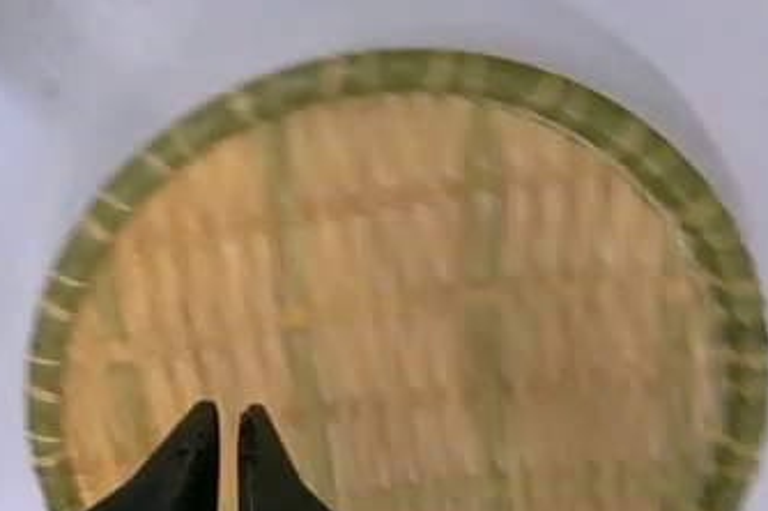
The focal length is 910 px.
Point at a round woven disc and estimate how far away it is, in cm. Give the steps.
Location: (486, 302)
Endpoints: (30, 436), (745, 254)
Span in the image = sqrt((745 - 30)^2 + (436 - 254)^2) = 738 px
True span ≈ 18.6 cm
Distance from the camera = focal length * true span / span in the image = 910 * 18.6 / 738 = 22.9 cm
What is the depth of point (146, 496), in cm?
10.3
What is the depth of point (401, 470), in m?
0.23
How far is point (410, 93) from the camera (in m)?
0.21
